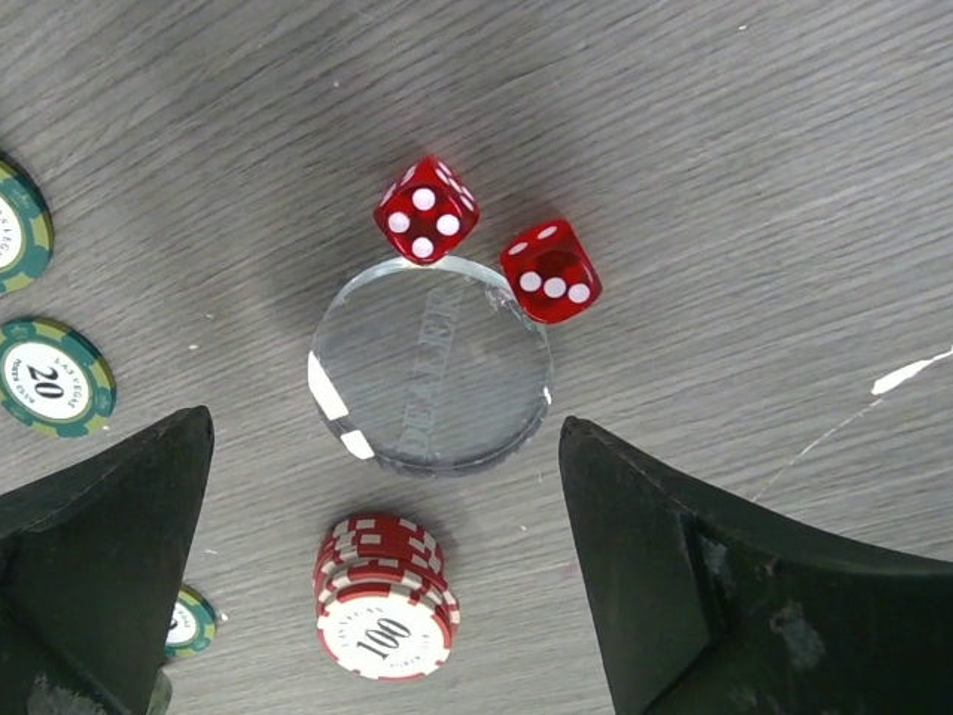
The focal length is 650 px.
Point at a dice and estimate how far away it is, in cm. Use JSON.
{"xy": [428, 209], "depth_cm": 13.5}
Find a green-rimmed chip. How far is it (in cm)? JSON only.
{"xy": [49, 380], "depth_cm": 18.8}
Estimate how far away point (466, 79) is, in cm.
13.8
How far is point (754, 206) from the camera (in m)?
0.143
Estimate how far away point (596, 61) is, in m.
0.133
